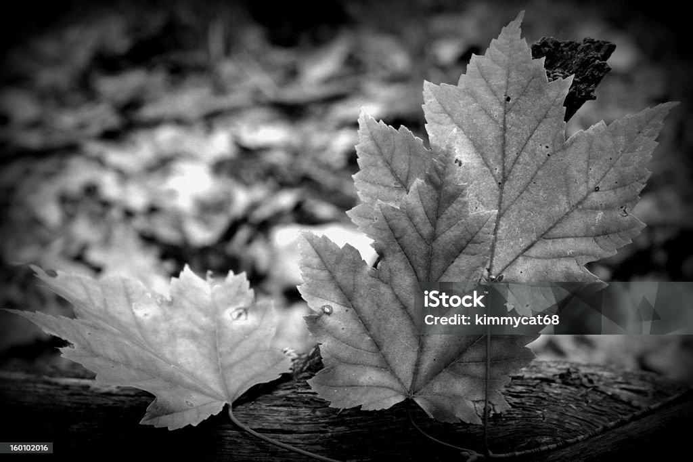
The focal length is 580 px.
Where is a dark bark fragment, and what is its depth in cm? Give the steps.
Location: (576, 65)
Edges: (543, 36), (596, 87)
Size in pixels = sqrt((596 - 543)**2 + (87 - 36)**2) = 74 px
Real size ~ 2.4 cm
Distance = focal length * real size / size in pixels = 580 * 2.4 / 74 = 18.8 cm
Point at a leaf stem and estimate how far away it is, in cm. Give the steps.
Location: (486, 393)
Edges: (486, 456), (488, 304)
Size in pixels = sqrt((488 - 486)**2 + (456 - 304)**2) = 152 px
Real size ~ 4.5 cm
Distance = focal length * real size / size in pixels = 580 * 4.5 / 152 = 17.2 cm
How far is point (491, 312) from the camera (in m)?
0.17
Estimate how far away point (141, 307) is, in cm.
20.5
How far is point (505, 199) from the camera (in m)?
0.18
